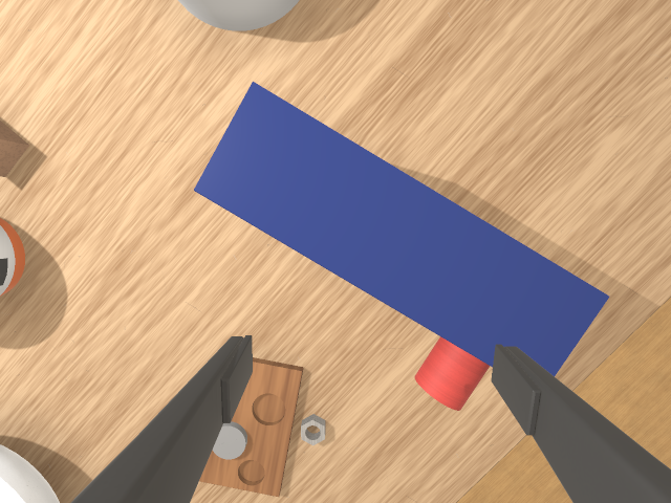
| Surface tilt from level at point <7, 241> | 80° |
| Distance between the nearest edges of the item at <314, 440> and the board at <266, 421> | 0.007 m |
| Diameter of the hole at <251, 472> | 0.023 m |
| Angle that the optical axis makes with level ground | 84° |
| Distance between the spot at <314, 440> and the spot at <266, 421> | 0.042 m |
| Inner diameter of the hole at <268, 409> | 0.027 m |
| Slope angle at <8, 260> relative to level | 81° |
